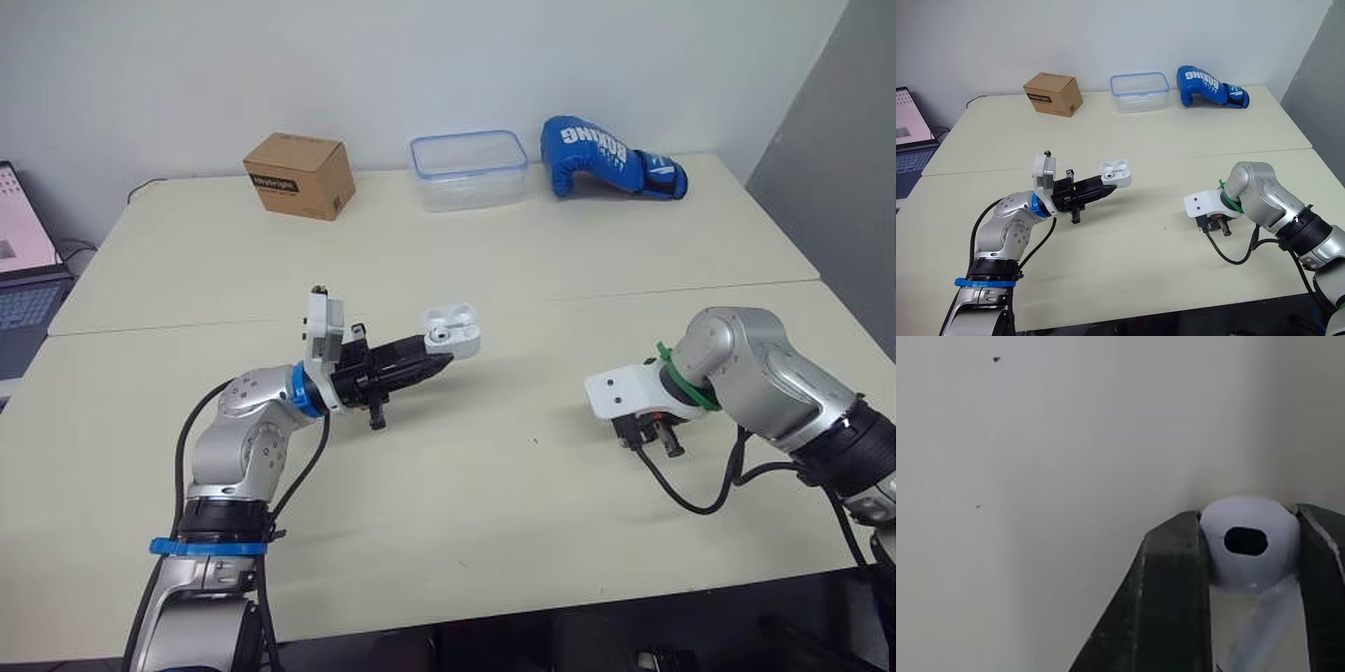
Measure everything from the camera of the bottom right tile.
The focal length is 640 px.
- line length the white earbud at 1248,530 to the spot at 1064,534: 3.3 centimeters.
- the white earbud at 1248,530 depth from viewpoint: 9.0 centimeters.
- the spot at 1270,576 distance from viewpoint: 9.2 centimeters.
